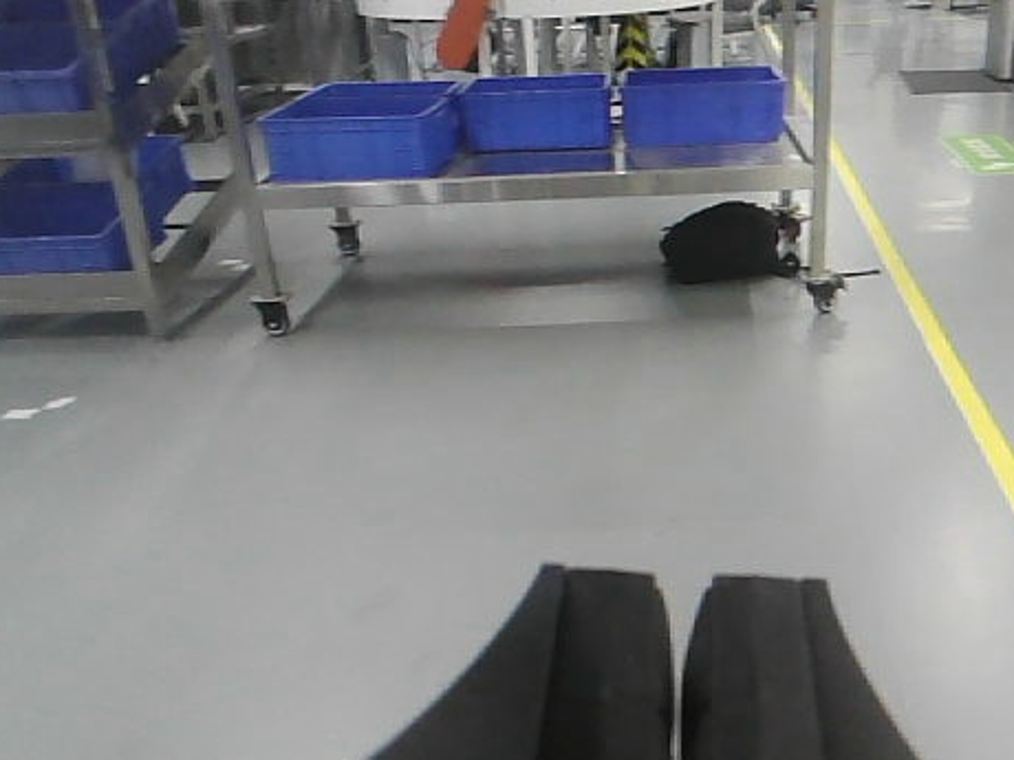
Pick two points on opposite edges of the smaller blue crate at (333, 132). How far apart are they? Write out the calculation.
Real size ≈ 48.8 cm
Endpoints: (265, 134), (459, 129)
Size in pixels = √((459 − 265)² + (134 − 129)²) = 194 px
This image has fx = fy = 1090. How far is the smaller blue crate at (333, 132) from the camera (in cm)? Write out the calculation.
Distance = focal length × real size ÷ size in pixels = 1090 × 48.8 ÷ 194 = 274.2 cm
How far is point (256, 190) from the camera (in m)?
2.633
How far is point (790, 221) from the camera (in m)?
3.222
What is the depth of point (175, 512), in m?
1.993
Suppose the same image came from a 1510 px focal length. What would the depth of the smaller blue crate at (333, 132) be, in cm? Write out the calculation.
Distance = focal length × real size ÷ size in pixels = 1510 × 48.8 ÷ 194 = 379.8 cm
